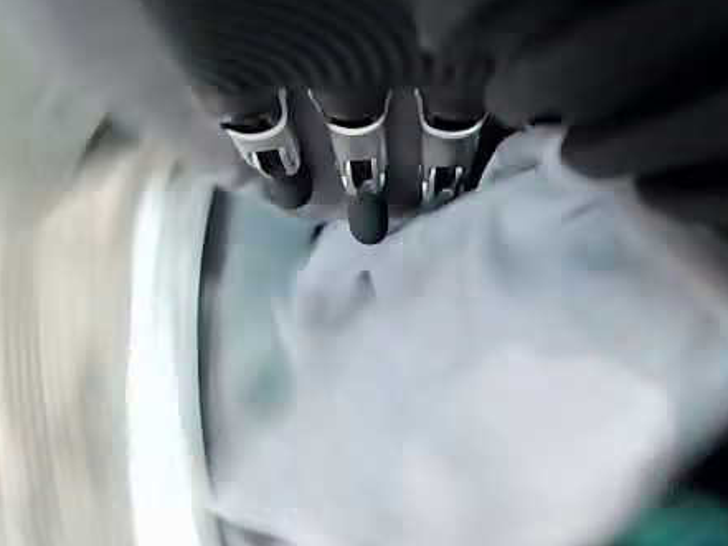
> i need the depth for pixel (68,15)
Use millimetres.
Roughly 72 mm.
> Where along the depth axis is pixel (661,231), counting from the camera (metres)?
Approximately 0.071 m.
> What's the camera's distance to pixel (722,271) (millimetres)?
64 mm.
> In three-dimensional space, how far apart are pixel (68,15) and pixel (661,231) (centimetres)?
Looks like 8.5 cm.
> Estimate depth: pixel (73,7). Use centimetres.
About 7.0 cm.
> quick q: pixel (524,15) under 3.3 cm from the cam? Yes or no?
no
